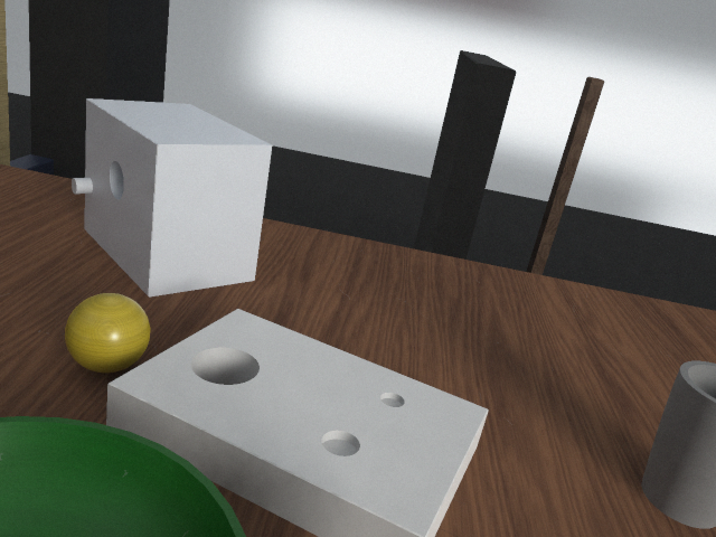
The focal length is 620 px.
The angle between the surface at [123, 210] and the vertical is 0 degrees.
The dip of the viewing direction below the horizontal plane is 22 degrees.
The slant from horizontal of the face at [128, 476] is 53 degrees.
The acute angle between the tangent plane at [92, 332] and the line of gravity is 28 degrees.
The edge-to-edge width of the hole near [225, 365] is 3 cm.
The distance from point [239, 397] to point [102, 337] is 7 cm.
